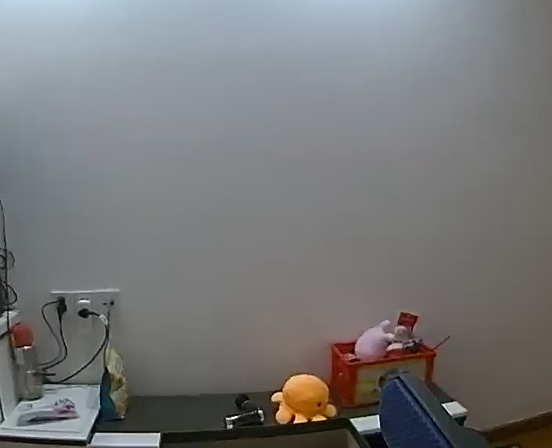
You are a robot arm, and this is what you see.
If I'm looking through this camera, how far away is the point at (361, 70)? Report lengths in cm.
166.0 cm
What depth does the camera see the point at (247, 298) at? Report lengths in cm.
161.7 cm
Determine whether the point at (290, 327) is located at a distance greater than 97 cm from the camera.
yes
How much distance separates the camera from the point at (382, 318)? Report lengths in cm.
170.8 cm
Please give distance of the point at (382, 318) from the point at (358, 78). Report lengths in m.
0.855 m
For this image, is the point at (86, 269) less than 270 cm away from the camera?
yes
